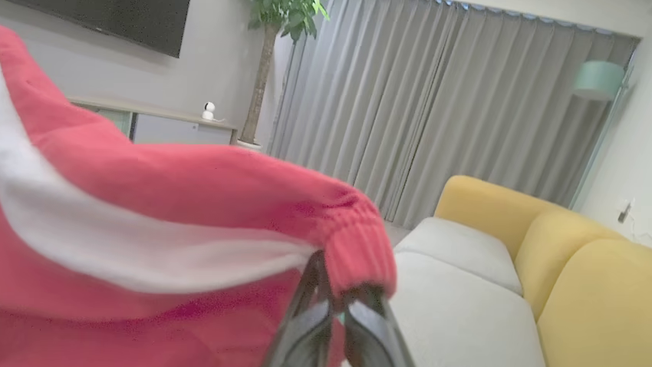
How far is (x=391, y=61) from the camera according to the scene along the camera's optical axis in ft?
12.242

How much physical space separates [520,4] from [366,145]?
174.0 cm

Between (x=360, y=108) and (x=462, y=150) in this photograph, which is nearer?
(x=462, y=150)

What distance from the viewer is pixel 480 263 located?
5.304 feet

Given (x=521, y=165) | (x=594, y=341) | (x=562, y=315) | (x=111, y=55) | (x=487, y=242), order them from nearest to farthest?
(x=594, y=341) → (x=562, y=315) → (x=487, y=242) → (x=111, y=55) → (x=521, y=165)

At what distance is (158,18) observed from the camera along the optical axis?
256.1 centimetres

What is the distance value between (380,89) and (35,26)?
2667 millimetres

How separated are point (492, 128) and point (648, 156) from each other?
159.1 centimetres

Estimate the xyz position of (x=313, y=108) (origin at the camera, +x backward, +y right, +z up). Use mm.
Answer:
(-4078, -130, 770)

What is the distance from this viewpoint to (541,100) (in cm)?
321.9

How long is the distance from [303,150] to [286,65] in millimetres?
873

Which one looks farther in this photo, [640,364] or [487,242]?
[487,242]

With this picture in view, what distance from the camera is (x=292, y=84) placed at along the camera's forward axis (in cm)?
416.2

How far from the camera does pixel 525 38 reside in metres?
3.278

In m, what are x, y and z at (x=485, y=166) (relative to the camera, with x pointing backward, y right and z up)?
(-3.390, 1.431, 0.152)

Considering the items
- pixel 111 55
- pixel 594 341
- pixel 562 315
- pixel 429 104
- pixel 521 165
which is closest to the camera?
pixel 594 341

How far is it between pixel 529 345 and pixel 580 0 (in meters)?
3.214

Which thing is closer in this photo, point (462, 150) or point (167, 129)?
point (167, 129)

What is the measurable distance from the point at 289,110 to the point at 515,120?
2.226m

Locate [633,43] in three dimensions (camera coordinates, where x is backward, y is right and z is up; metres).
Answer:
(-2.973, 2.403, 1.099)

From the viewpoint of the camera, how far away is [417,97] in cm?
363.3

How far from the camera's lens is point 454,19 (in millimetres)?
3506

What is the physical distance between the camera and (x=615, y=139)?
254.0 cm
